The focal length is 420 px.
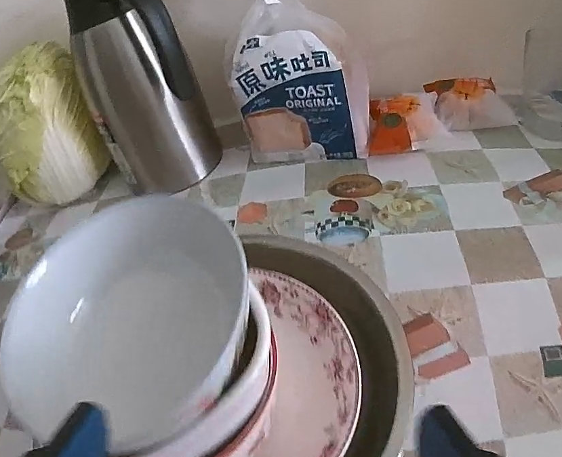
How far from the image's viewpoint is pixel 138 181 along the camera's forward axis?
46.7 centimetres

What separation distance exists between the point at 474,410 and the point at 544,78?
40.8cm

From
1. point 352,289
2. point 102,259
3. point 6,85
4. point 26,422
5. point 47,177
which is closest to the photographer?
point 26,422

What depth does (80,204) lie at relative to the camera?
0.508 m

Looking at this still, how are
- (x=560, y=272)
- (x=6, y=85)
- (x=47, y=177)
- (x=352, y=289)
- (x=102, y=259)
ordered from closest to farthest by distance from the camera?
(x=102, y=259) → (x=352, y=289) → (x=560, y=272) → (x=6, y=85) → (x=47, y=177)

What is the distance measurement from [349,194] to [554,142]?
0.269 metres

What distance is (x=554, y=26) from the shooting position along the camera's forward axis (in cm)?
43.7

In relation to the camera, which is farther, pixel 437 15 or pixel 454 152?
pixel 437 15

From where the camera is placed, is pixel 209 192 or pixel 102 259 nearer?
pixel 102 259

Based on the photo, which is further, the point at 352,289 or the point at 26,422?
the point at 352,289

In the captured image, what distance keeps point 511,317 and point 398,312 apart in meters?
0.088

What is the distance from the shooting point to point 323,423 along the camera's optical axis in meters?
0.208

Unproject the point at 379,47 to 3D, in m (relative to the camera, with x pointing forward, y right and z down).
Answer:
(0.502, 0.130, -0.240)

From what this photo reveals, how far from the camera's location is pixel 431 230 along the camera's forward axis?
0.349m

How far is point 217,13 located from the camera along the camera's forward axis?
1.578 ft

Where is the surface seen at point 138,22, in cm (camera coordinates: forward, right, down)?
(36.8, -13.8, -21.4)

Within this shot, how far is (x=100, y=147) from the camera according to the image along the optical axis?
1.614ft

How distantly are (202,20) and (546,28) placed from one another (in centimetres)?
46.4

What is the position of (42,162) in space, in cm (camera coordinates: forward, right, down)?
(43.6, -28.1, -8.8)

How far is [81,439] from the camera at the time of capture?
8.1 cm

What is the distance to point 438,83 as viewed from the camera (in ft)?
1.539

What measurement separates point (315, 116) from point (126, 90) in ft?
0.642

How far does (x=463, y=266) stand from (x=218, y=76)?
1.314 ft
